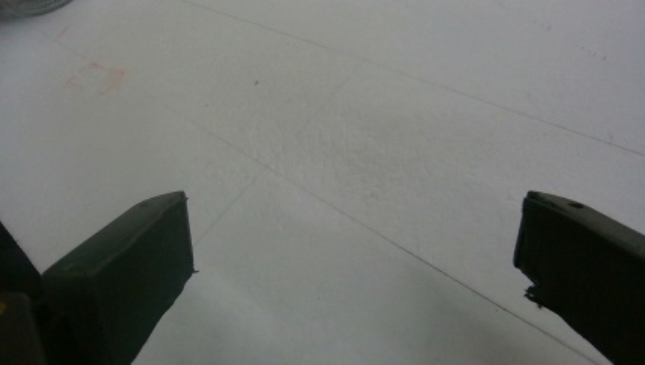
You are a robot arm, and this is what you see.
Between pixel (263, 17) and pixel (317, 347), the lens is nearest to pixel (317, 347).
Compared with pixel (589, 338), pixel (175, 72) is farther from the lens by 6 inches.
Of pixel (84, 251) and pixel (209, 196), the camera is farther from pixel (209, 196).
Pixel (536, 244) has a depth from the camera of 3 inches.
